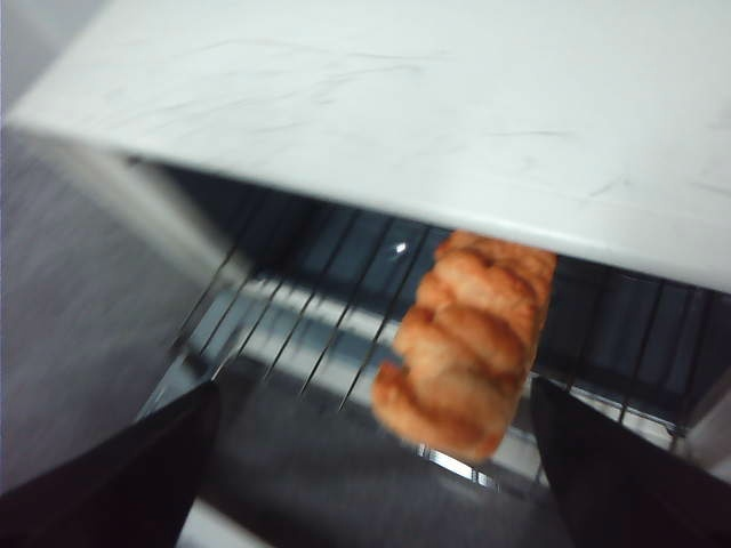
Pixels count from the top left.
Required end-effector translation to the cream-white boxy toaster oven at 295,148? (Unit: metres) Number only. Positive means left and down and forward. [0.025, -0.050, 0.058]
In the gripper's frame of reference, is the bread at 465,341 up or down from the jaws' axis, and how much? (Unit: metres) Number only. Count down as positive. 0.024
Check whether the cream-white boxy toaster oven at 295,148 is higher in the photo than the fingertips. yes
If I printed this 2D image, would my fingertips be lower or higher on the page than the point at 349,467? higher
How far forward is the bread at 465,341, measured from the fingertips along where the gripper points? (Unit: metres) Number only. 0.071
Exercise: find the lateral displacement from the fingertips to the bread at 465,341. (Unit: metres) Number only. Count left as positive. -0.034
